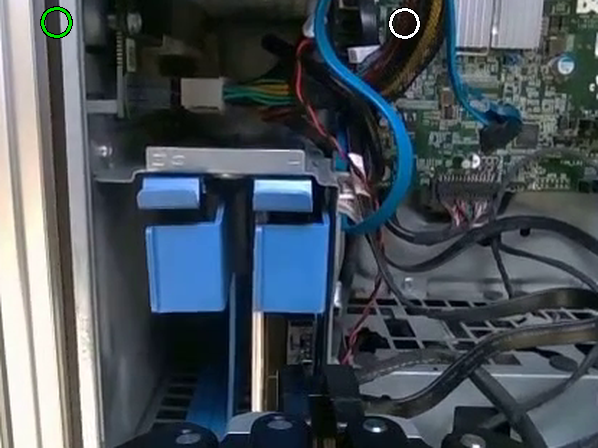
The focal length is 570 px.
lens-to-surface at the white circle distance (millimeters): 222
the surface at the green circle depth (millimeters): 135
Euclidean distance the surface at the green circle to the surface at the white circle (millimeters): 136
